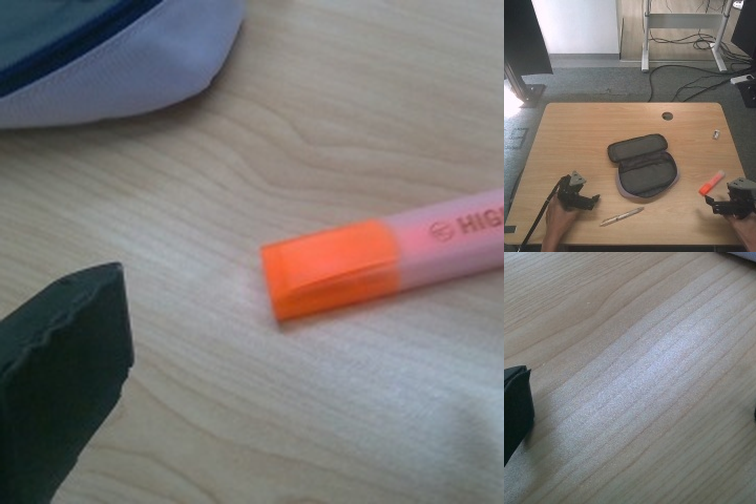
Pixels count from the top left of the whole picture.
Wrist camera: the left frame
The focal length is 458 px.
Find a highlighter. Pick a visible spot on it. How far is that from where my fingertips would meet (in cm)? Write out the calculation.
Where the fingertips would meet: at (343, 277), depth ≈ 11.2 cm
Highlighter: at (450, 253), depth ≈ 14.0 cm
Ahead = object depth − fingertip depth = 14.0 − 11.2 = 2.8 cm
Right of the fingertips ≈ 3.5 cm
Down from the fingertips ≈ -0.6 cm
Straight-line distance = √(ahead² + right² + down²) = √(2.8² + 3.5² + (-0.6)²) = 4.5 cm
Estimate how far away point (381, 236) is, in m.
0.142
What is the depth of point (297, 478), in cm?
12.1
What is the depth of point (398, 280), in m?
0.140
